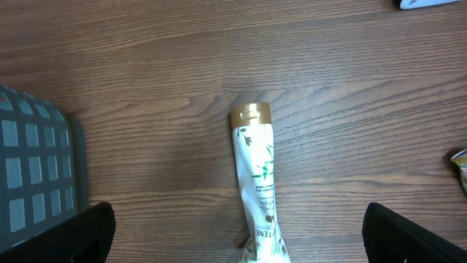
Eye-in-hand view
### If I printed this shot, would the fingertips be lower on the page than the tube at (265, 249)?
No.

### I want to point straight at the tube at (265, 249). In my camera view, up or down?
Down.

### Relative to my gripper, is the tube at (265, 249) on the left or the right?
Right.

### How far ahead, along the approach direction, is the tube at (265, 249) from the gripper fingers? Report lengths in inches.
Approximately 4.0 in.

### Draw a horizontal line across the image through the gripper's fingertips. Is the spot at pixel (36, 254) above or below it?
Below.

